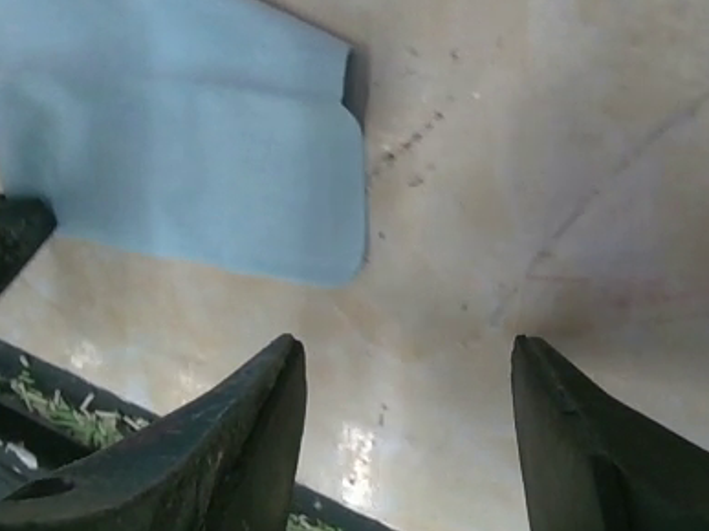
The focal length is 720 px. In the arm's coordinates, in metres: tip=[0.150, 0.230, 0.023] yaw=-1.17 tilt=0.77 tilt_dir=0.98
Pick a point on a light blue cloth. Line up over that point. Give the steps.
Light blue cloth: pixel (156, 103)
Going straight down, the gripper lands at: (444, 325)
Gap right in the picture ≈ -0.082 m
Gap up in the picture ≈ 0.047 m
Picture right, in the arm's axes = (cos(yaw), sin(yaw)) = (cos(-1.17), sin(-1.17)) = (0.390, -0.921)
Picture up, in the arm's axes = (-sin(yaw), cos(yaw)) = (0.921, 0.390)
Move = gap right * picture right + gap up * picture up = -0.082 * (0.390, -0.921) + 0.047 * (0.921, 0.390) = (0.011, 0.094) m
Target = tip + move = (0.150, 0.230) + (0.011, 0.094) = (0.161, 0.324) m
Distance to move = sqrt(0.011^2 + 0.094^2) = 0.095 m
Lined up before moving (within 0.02 m)? 0.095 >= 0.02, so no
